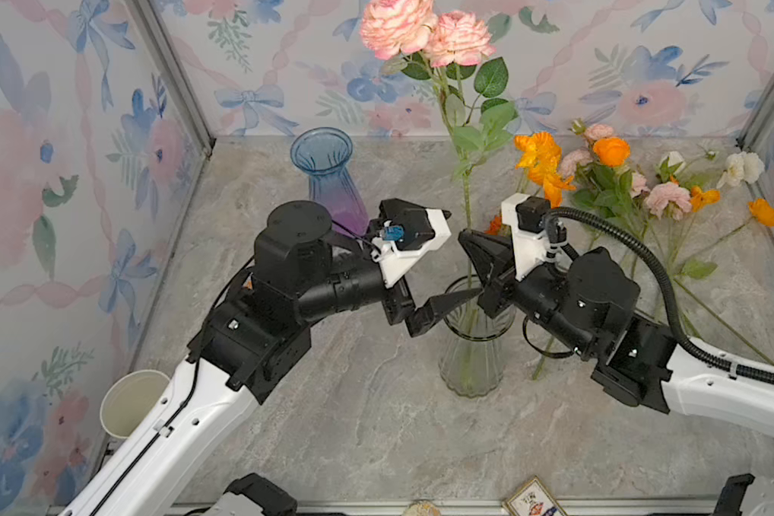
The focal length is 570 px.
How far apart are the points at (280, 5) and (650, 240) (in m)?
0.803
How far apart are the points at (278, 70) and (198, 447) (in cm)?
83.1
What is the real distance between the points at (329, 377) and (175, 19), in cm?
69.6
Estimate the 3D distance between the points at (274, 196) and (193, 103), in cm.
26.7
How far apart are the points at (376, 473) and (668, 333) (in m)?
0.478
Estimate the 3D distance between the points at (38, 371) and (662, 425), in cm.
88.5
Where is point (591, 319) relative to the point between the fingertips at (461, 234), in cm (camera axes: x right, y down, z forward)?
12.5, 7.5, -14.7
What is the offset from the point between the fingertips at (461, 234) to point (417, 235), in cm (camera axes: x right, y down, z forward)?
-4.5, -1.2, -20.5
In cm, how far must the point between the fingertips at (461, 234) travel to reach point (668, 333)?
26.3
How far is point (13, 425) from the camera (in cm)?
71.0
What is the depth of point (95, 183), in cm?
88.5
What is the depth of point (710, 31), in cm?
106.2
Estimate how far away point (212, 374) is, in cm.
47.5
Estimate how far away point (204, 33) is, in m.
1.062
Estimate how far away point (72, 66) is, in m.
0.838
